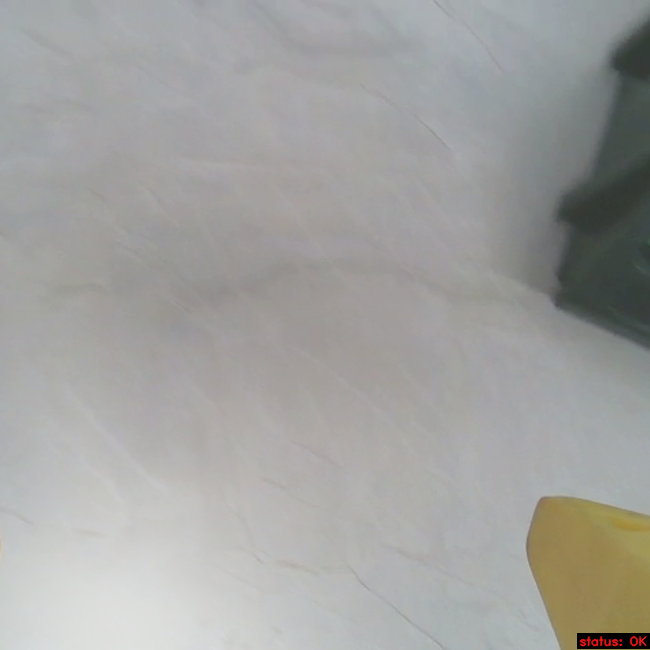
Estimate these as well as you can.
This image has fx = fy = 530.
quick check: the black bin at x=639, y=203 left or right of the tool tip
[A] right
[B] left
A
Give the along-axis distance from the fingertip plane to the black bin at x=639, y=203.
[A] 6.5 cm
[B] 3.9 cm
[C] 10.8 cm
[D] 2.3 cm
C
